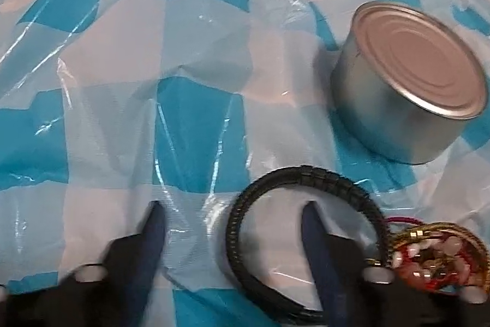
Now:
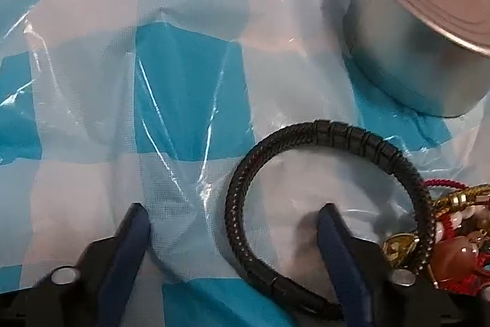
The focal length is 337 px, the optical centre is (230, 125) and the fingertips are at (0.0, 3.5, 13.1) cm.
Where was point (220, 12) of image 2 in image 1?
[228, 68]
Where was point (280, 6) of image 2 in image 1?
[277, 63]
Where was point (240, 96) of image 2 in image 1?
[241, 141]
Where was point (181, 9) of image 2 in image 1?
[197, 65]
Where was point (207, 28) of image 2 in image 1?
[216, 82]
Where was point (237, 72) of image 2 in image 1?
[238, 121]
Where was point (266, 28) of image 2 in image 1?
[264, 82]
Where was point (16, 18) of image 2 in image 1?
[45, 54]
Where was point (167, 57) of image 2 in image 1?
[183, 105]
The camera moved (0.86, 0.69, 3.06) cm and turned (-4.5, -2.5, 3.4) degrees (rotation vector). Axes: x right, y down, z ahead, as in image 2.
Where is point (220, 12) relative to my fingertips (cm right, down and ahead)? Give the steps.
Match in image 1: (228, 68)
Lens distortion: too large to triangulate
Depth by eye ≈ 15.3 cm
Right of the camera ≈ -0.5 cm
Down from the camera ≈ -5.3 cm
Offset = (right, down, depth) − fingertips = (-0.5, -5.3, 15.3) − (0.0, 3.5, 13.1) = (-0.5, -8.8, 2.2) cm
Would the fingertips close on that exact spot? no
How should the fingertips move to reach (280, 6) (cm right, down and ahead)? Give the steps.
Match in image 1: (277, 63)
Lens distortion: too large to triangulate
Depth by eye ≈ 17.3 cm
Right of the camera ≈ 2.7 cm
Down from the camera ≈ -6.4 cm
Offset = (right, down, depth) − fingertips = (2.7, -6.4, 17.3) − (0.0, 3.5, 13.1) = (2.7, -9.9, 4.2) cm
Would the fingertips close on that exact spot? no
